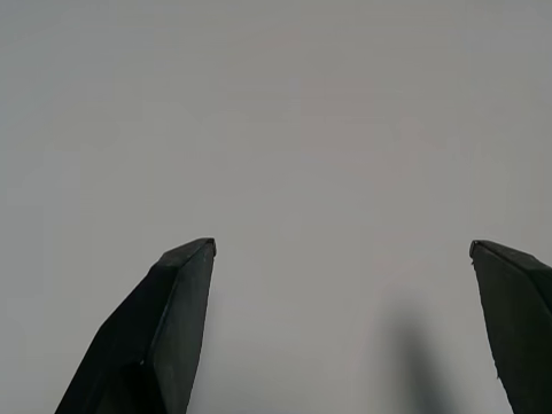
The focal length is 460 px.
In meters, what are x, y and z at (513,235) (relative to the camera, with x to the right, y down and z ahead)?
(0.107, 0.013, 0.197)

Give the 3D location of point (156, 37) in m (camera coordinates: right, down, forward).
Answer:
(-0.088, -0.126, 0.341)

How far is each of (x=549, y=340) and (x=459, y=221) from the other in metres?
0.13

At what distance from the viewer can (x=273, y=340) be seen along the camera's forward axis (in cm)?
16.0

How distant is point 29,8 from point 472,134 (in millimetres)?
358

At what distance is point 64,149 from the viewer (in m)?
0.24

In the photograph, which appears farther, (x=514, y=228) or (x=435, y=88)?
(x=435, y=88)

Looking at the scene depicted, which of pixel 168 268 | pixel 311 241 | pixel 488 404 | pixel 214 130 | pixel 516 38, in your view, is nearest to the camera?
pixel 168 268

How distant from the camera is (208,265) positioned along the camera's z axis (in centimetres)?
11.9

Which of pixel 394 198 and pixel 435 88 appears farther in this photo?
pixel 435 88

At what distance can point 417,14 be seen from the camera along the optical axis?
377 mm

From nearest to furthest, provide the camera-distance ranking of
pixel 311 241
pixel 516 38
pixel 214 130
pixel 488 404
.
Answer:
pixel 488 404 → pixel 311 241 → pixel 214 130 → pixel 516 38

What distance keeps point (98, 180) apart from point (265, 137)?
0.09m

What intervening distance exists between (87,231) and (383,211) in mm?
131

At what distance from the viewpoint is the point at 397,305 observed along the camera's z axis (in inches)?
6.77

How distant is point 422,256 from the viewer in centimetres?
18.9

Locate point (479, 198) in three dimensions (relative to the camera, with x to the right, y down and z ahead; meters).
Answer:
(0.099, -0.004, 0.214)

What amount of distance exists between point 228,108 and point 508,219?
0.16 metres

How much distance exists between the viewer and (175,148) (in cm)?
24.0

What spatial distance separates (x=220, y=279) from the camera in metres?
0.18

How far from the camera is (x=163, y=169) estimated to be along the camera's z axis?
0.747 ft

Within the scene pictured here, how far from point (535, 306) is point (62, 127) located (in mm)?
248

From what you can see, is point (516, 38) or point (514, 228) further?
point (516, 38)
